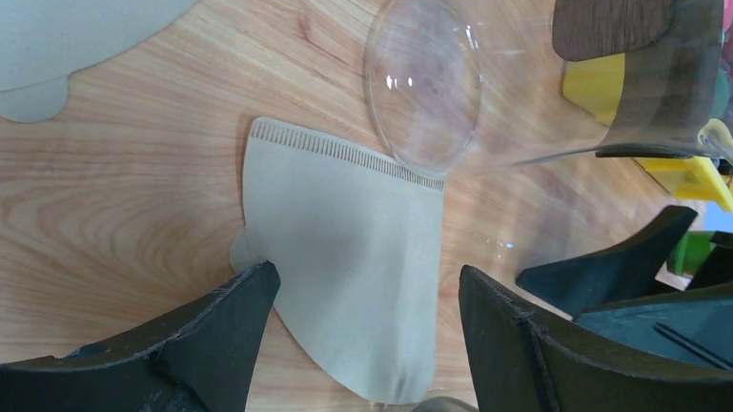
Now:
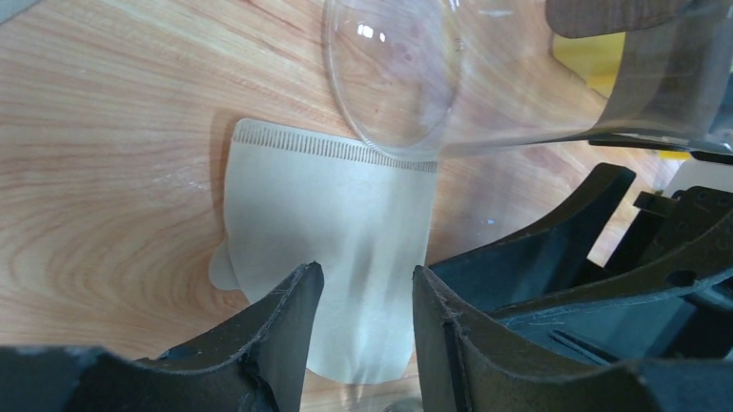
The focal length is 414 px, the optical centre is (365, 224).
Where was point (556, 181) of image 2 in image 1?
[572, 213]
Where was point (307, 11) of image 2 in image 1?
[352, 49]
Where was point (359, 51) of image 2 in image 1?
[394, 83]
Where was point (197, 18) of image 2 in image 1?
[267, 50]
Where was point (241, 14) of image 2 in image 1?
[300, 49]
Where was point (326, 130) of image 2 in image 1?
[364, 148]
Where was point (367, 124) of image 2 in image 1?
[399, 146]
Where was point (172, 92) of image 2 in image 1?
[243, 107]
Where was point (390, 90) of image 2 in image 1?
[418, 117]
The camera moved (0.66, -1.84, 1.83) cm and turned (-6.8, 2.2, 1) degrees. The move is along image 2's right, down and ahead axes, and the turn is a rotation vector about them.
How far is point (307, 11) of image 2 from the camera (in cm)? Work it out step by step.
Match in image 1: (352, 49)
Lens distortion: small
Corrected for the turn = (352, 49) rotated by (6.8, -2.2, -1) degrees = (331, -12)
Parallax in x = 331 − 307 = 24 px
Pixels from centre = 331 − 365 = -34 px
Depth = (focal length × move right − pixels from centre × move ahead) / parallax = (414 × 0.66 − (-34) × 1.83) / 24 = (273.24 − (-62.22)) / 24 = 335.46 / 24 = 14.0 cm
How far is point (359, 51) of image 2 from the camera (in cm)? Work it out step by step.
Match in image 1: (394, 83)
Lens distortion: small
Corrected for the turn = (394, 83) rotated by (6.8, -2.2, -1) degrees = (376, 26)
Parallax in y = 26 − 51 = -25 px
Pixels from centre = 26 − 224 = -198 px
Depth = (focal length × move down − pixels from centre × move ahead) / parallax = (414 × (-1.84) − (-198) × 1.83) / (-25) = (-761.76 − (-362.34)) / (-25) = -399.42 / (-25) = 16.0 cm
